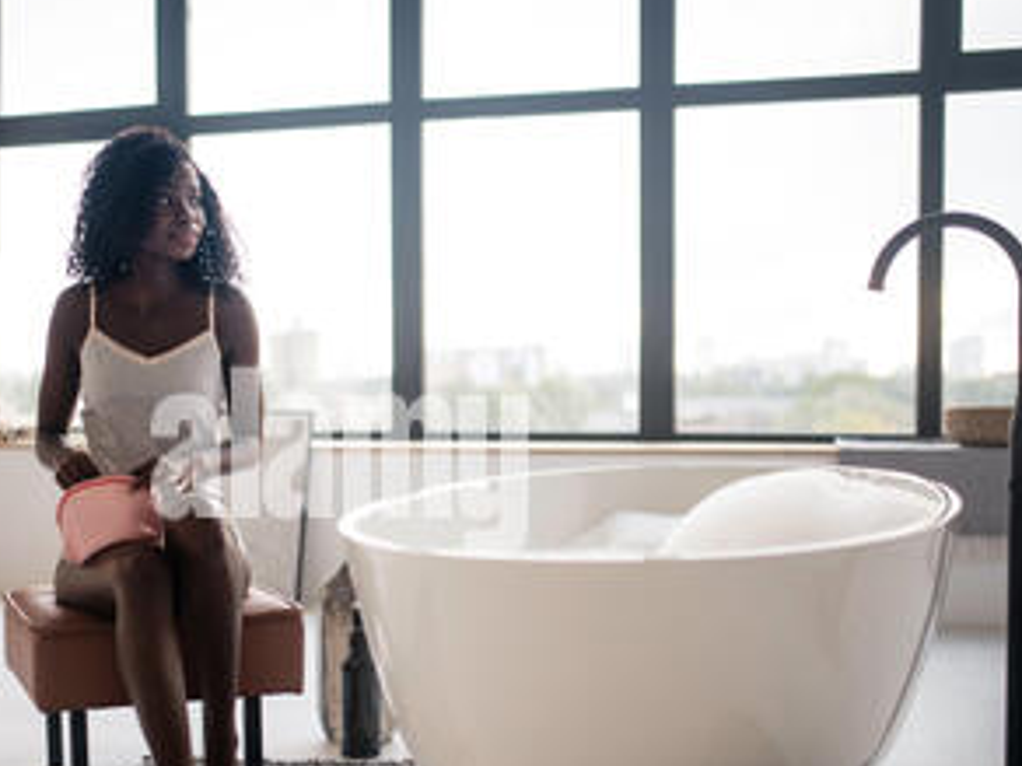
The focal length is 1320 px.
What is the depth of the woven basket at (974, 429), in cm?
373.4
